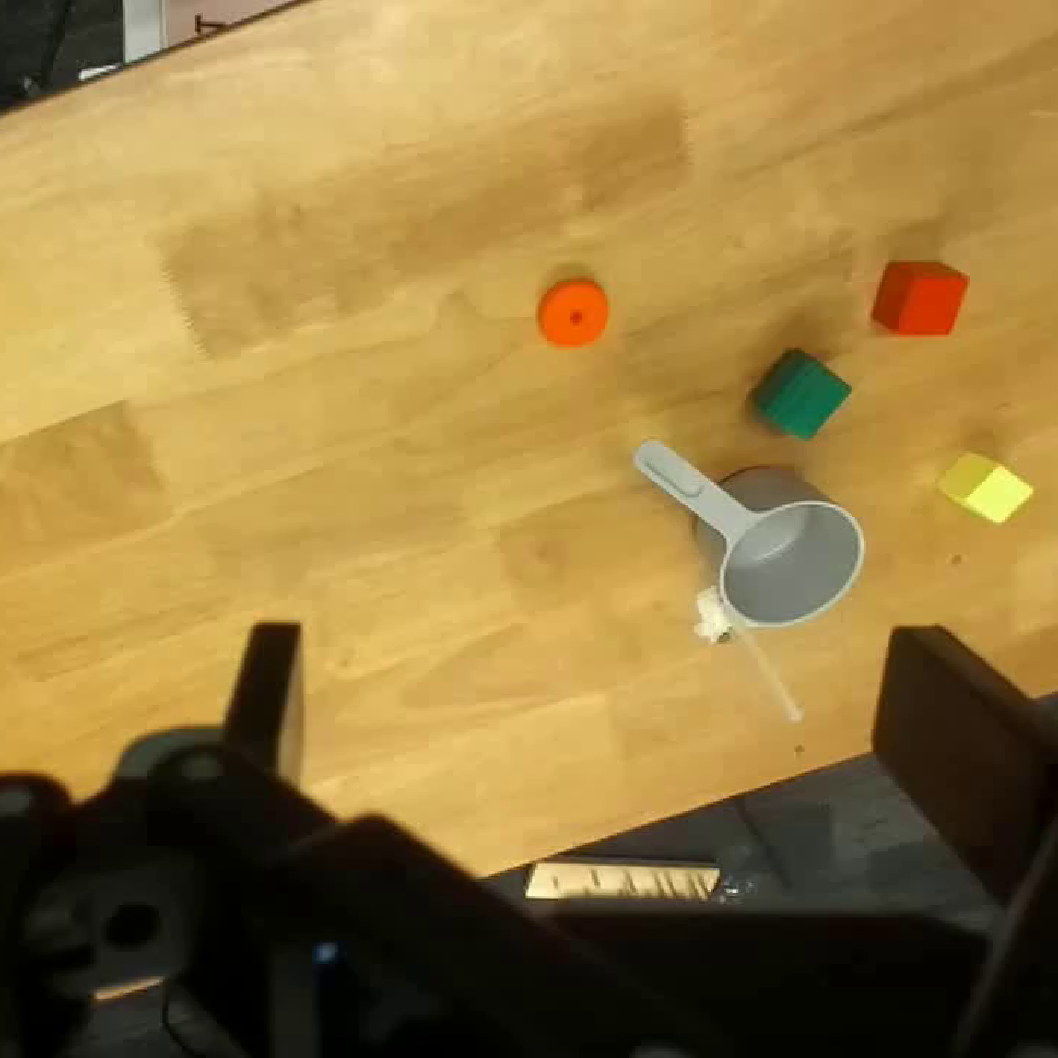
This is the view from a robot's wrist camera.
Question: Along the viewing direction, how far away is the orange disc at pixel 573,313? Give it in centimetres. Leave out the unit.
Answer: 57.6

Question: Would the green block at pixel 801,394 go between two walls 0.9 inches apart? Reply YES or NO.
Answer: NO

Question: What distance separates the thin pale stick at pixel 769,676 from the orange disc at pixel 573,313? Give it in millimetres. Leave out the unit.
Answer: 285

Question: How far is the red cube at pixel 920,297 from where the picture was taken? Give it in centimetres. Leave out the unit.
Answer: 57.6

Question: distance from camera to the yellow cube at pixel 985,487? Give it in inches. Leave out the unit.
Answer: 25.6

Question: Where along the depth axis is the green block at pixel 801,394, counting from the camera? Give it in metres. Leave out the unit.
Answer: 0.589

